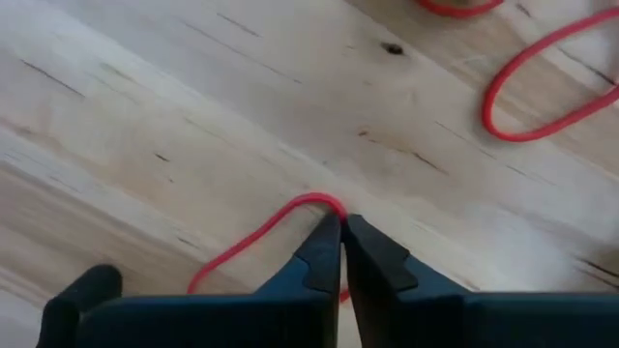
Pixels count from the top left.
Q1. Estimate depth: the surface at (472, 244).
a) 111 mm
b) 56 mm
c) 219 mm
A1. a

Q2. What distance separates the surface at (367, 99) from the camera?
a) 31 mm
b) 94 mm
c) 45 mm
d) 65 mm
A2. b

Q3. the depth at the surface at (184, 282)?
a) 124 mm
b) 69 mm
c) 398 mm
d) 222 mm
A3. a

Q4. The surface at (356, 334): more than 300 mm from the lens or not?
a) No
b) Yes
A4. a

